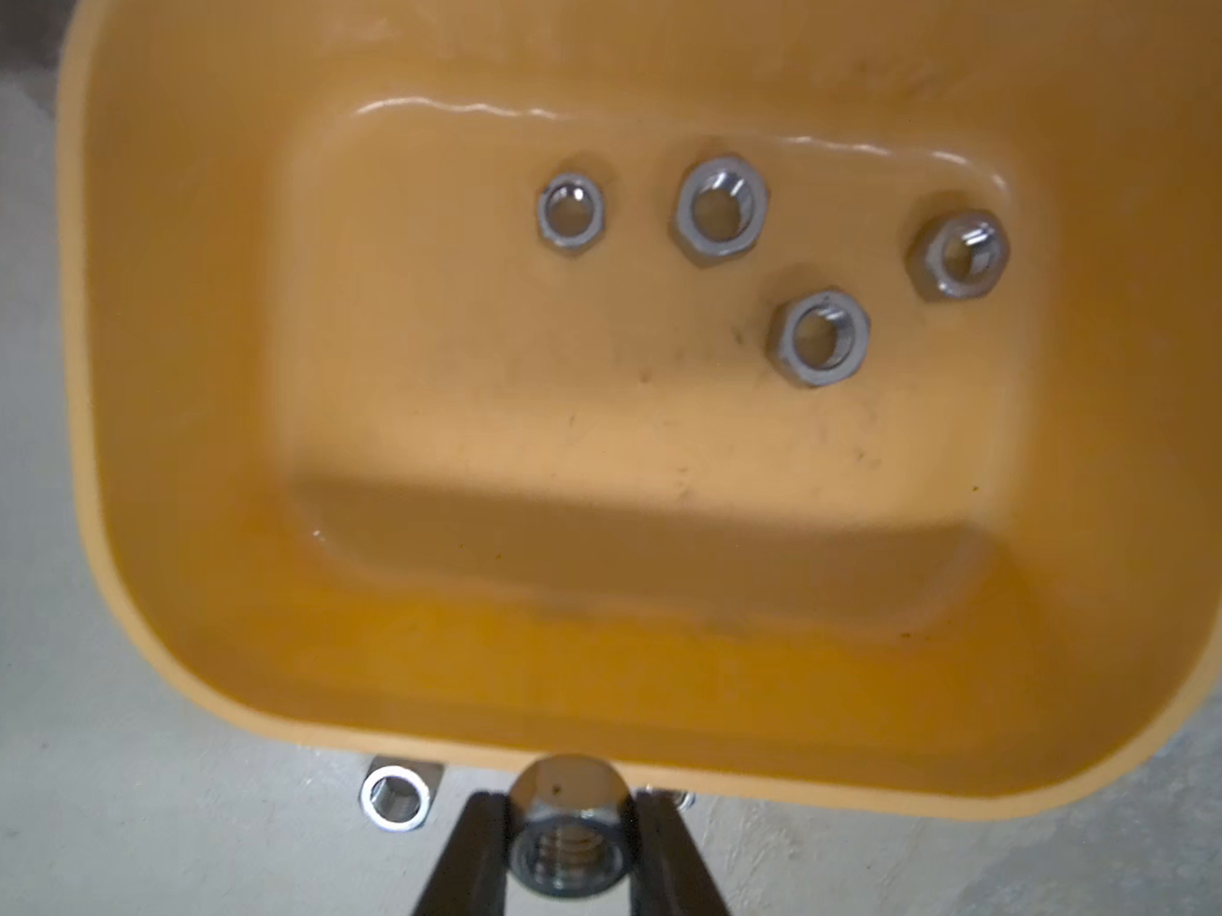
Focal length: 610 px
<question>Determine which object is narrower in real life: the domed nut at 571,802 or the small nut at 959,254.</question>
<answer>The domed nut</answer>
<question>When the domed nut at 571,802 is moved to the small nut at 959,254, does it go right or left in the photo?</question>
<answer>Right</answer>
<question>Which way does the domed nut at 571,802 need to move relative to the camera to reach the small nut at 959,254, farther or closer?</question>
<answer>Farther</answer>
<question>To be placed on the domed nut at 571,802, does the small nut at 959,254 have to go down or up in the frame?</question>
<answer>Down</answer>
